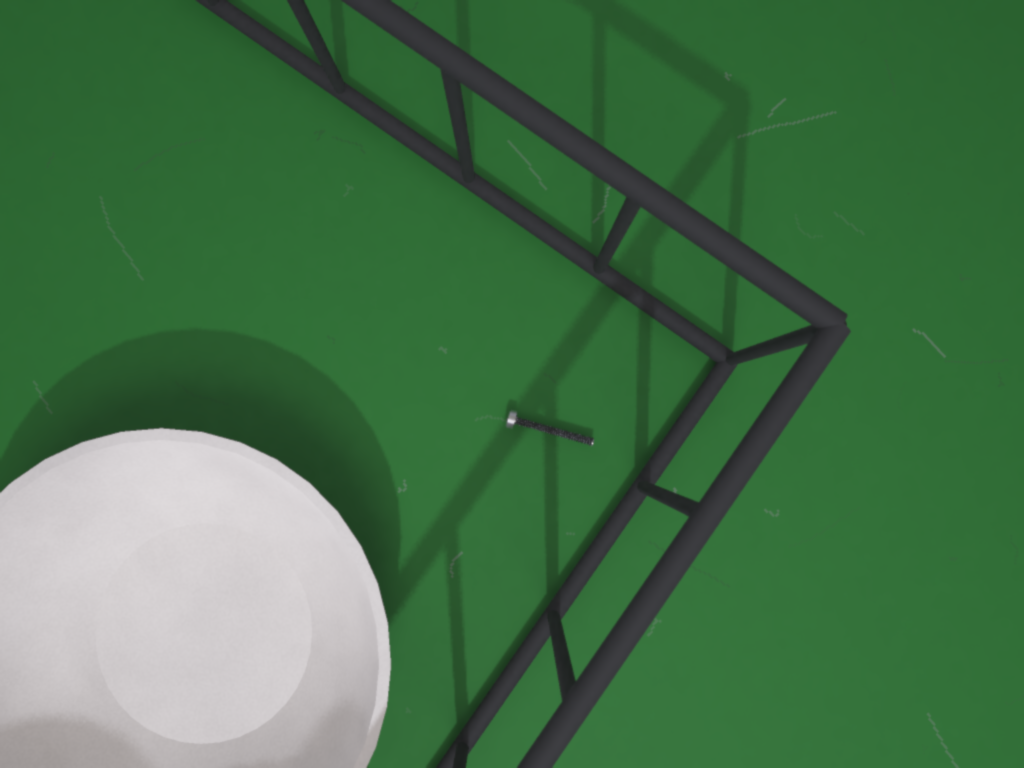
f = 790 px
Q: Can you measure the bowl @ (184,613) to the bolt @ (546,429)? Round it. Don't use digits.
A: twelve centimetres
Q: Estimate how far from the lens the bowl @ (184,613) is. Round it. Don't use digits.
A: twenty-four centimetres
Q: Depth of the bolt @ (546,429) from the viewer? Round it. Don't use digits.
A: twenty-four centimetres
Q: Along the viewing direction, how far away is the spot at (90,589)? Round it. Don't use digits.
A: twenty-four centimetres
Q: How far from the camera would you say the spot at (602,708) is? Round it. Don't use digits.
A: twenty-four centimetres
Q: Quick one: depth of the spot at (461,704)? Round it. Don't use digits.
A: twenty-four centimetres
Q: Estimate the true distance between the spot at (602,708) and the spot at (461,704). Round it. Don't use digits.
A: four centimetres
